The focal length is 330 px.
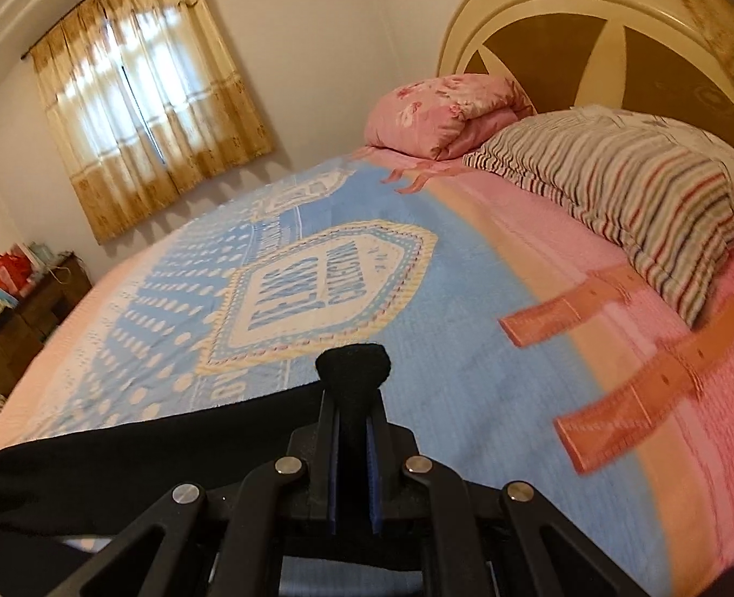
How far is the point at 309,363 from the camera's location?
1.084 ft

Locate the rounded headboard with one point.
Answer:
(587, 33)

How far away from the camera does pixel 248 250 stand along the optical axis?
0.671 meters

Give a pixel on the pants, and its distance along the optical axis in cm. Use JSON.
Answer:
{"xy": [127, 460], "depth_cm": 12.5}

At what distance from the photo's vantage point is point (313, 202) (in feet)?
2.646

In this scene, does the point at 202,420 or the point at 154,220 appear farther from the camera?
the point at 154,220

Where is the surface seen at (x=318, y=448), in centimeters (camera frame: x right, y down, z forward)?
(-1.2, 3.9, 8.0)

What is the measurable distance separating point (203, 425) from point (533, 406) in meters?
0.213

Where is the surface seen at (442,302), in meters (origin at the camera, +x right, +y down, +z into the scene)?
(0.079, 0.004, 0.341)

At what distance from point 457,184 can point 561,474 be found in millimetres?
532

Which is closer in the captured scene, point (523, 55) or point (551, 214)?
point (551, 214)

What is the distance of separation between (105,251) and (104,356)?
2153 millimetres

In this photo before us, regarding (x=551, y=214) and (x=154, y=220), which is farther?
(x=154, y=220)

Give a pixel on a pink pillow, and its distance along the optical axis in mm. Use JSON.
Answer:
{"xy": [447, 114], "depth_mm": 768}

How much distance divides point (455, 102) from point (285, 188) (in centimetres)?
65.6

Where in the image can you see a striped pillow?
[630,195]

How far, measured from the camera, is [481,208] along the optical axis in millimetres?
482

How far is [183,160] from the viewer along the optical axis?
5.881 feet

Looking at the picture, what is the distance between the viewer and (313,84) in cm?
177.1

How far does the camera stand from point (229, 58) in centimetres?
152.8

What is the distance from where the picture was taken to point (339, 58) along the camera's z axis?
1.701 m
